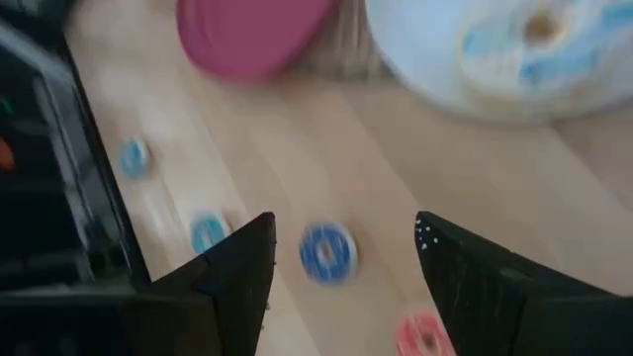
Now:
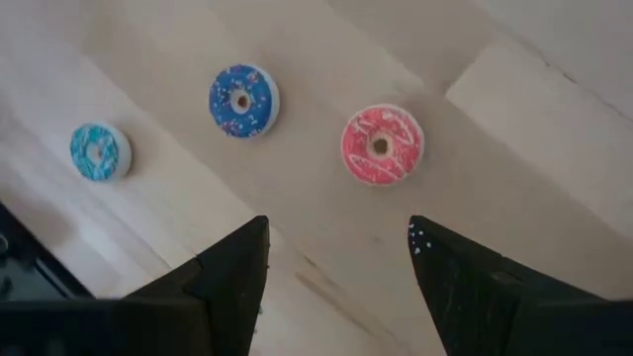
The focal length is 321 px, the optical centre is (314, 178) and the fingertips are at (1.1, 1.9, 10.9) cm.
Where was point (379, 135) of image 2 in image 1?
[430, 332]
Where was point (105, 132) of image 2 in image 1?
[217, 224]
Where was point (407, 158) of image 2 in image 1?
out of view
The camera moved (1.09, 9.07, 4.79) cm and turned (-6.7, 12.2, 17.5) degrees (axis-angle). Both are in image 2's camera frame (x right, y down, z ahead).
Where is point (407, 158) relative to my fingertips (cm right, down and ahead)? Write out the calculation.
In image 1: out of view, so can't triangulate
Depth by eye ≈ 18.3 cm
Right of the camera = (x − centre x) × depth / focal length = (407 − 314) × 18.3 / 321 = 5.3 cm
Down from the camera = (y − centre y) × depth / focal length = (158 − 178) × 18.3 / 321 = -1.1 cm
Offset = (right, down, depth) − fingertips = (5.3, -1.1, 18.3) − (1.1, 1.9, 10.9) = (4.2, -3.0, 7.4) cm
Would the fingertips close on that exact spot? no
